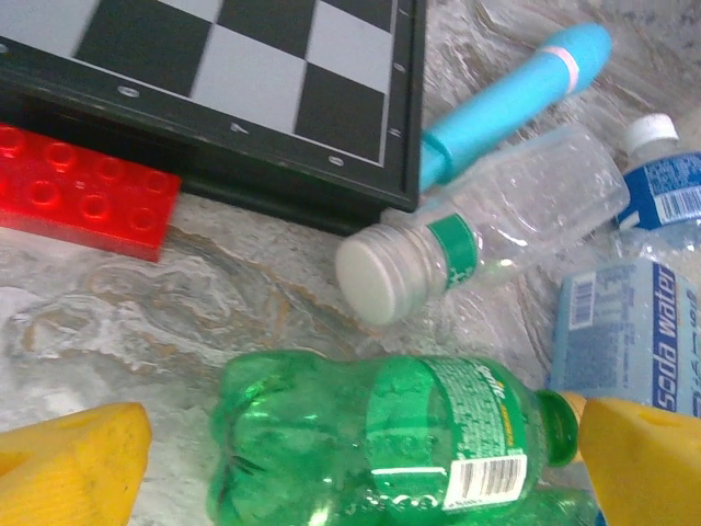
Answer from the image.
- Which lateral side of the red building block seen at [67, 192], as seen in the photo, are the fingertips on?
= right
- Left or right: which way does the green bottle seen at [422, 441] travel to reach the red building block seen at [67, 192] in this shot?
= left
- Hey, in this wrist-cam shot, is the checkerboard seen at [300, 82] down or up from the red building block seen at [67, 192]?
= up
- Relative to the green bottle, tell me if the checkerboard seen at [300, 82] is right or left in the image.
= left
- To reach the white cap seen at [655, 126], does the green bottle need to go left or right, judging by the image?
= right
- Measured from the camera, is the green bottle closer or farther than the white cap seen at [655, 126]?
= closer
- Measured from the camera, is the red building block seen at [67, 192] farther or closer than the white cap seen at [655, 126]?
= closer
